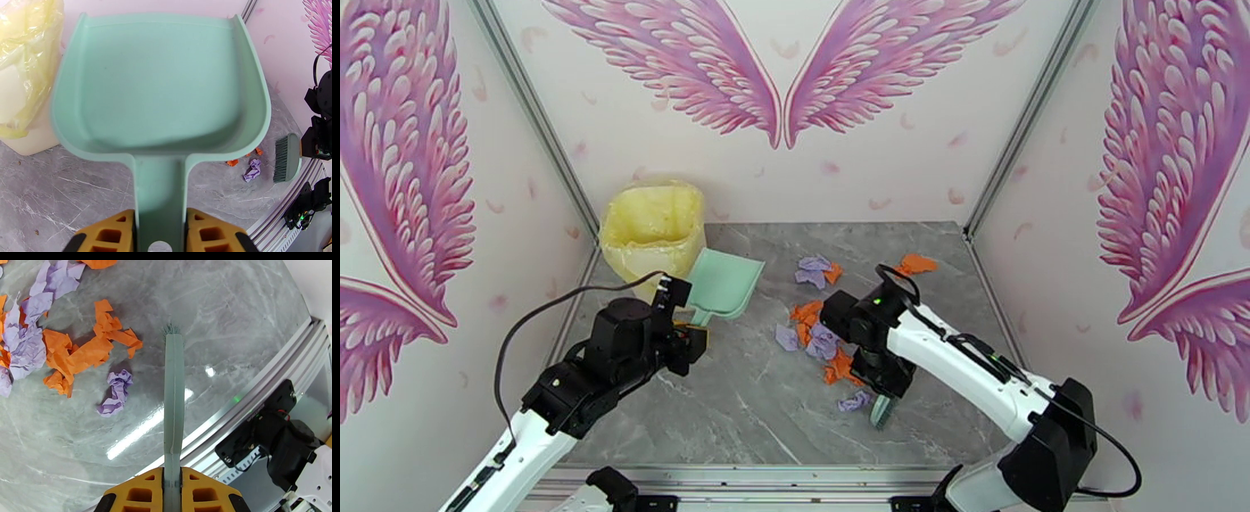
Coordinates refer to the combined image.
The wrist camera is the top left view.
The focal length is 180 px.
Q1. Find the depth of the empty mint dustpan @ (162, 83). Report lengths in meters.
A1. 0.115 meters

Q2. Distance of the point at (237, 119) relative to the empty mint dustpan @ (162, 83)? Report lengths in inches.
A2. 2.3 inches

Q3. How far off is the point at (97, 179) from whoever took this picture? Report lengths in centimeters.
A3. 32.7 centimeters

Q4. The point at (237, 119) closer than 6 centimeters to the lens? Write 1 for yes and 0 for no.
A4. 0

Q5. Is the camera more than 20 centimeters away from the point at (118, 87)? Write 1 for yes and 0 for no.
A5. 0

